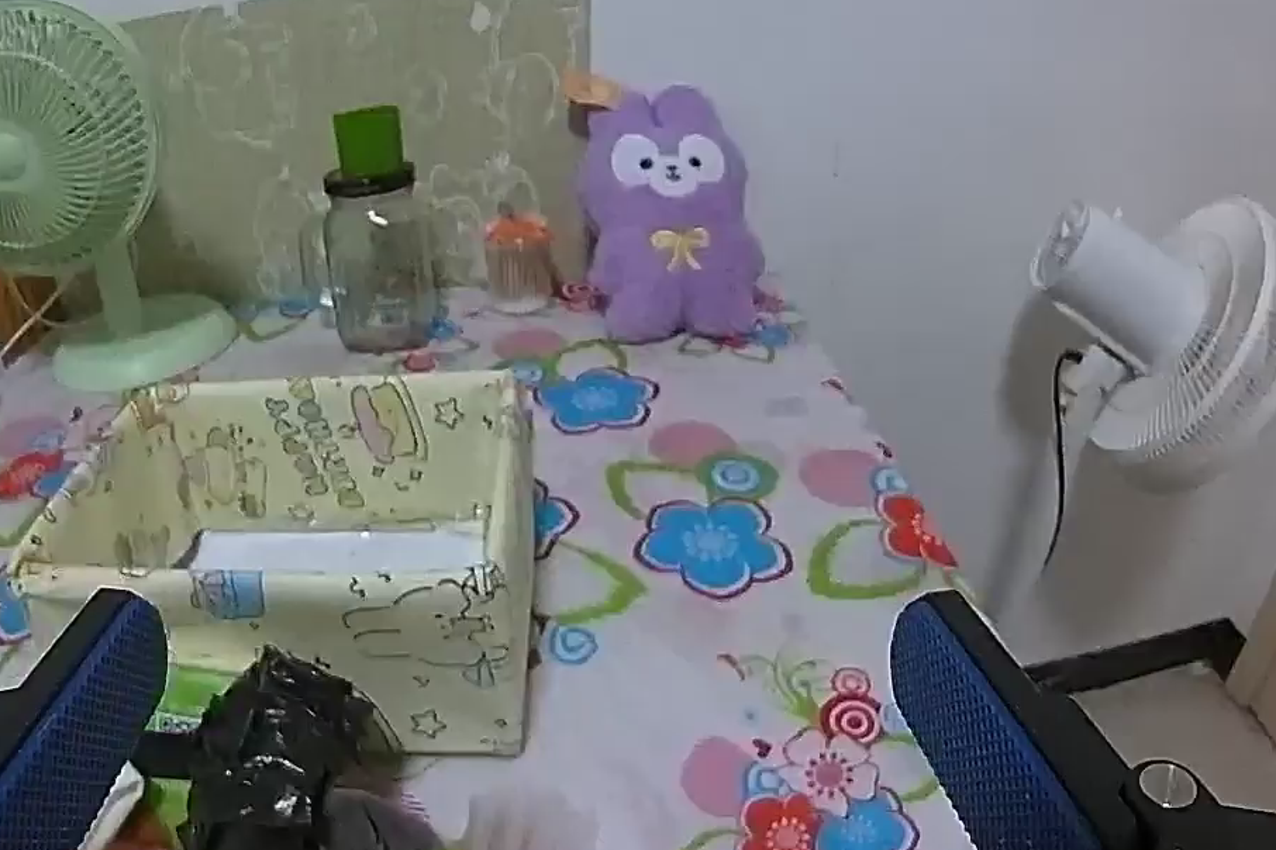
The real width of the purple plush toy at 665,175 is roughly 0.12 meters.
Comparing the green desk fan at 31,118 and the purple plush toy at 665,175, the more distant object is the purple plush toy.
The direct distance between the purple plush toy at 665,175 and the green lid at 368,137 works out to 0.23 meters.
